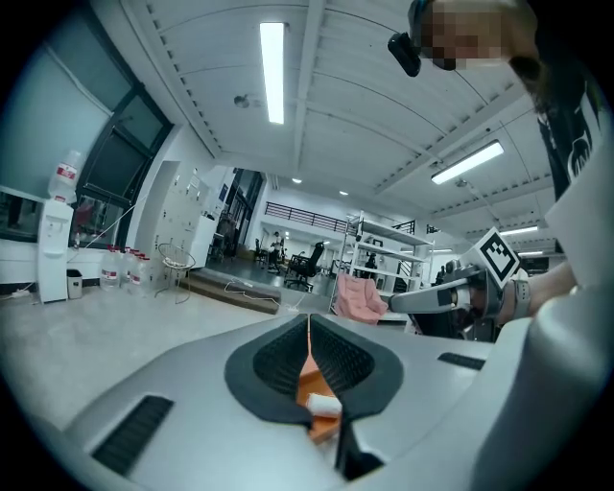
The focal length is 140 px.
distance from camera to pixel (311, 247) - 5.277 m
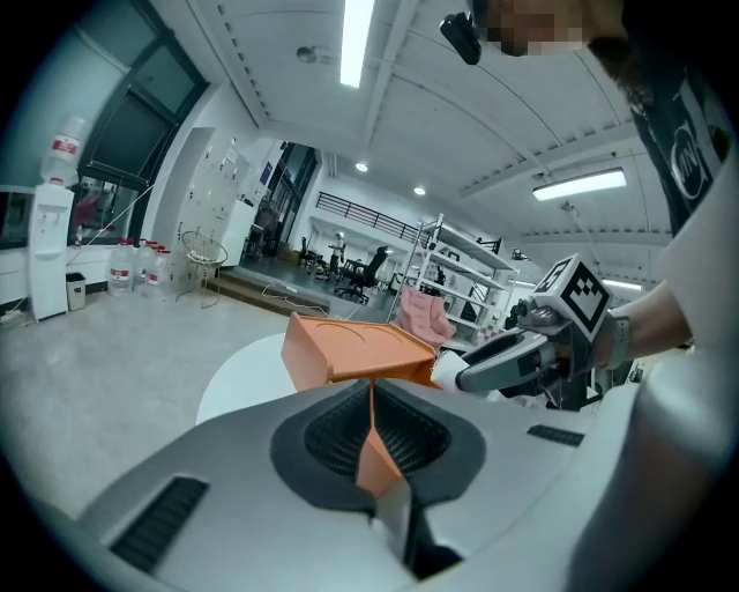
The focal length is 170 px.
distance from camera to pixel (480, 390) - 0.143 m
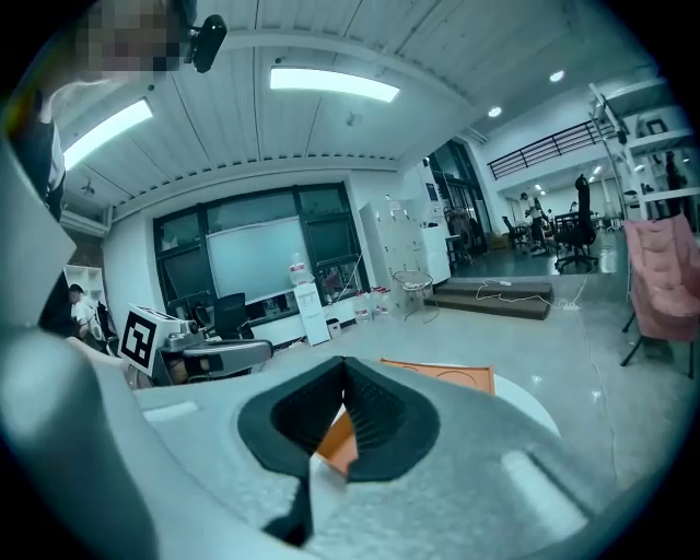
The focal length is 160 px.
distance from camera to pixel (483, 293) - 1.967 m
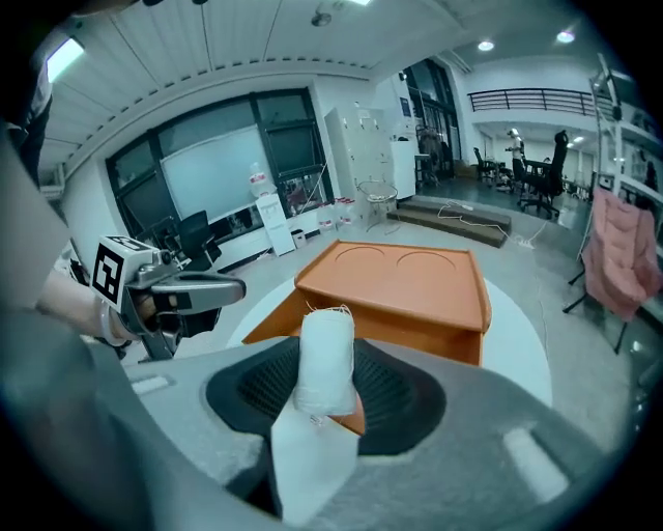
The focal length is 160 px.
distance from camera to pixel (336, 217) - 2.486 m
